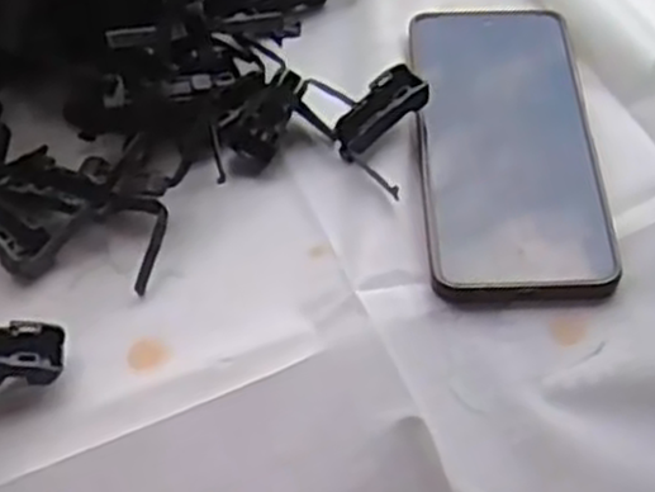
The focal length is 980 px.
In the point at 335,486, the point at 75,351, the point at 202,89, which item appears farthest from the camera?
the point at 202,89

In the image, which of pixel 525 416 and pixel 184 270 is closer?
pixel 525 416

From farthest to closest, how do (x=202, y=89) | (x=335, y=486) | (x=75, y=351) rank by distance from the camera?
(x=202, y=89)
(x=75, y=351)
(x=335, y=486)

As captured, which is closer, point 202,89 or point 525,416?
point 525,416

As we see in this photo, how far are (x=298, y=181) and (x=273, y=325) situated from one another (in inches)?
2.97

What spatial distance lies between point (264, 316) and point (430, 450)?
90mm

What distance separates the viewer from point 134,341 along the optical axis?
15.40 inches

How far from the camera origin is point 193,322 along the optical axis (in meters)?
0.396

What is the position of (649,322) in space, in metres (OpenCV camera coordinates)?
(0.128, 0.030, 0.384)

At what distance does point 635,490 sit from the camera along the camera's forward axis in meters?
0.350

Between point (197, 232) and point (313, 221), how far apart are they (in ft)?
0.166

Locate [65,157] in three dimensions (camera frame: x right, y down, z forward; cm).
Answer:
(-11.8, -4.0, 44.7)

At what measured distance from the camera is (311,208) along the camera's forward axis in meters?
0.425

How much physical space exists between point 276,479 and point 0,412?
110 mm

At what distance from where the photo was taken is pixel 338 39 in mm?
491

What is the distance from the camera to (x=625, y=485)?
13.80 inches

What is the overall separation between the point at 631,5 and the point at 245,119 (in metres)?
0.218

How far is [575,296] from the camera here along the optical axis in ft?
1.306

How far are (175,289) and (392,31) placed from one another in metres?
0.176

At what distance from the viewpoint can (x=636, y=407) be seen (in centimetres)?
36.3

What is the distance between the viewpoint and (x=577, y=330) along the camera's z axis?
388 mm

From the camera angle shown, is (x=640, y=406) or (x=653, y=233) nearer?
(x=640, y=406)

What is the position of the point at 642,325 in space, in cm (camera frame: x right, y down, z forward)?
(12.5, 3.1, 38.4)
